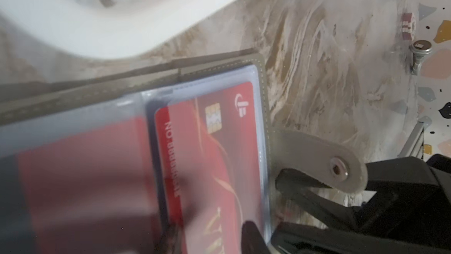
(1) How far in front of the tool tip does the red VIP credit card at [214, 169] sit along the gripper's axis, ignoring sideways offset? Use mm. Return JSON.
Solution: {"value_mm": 26}
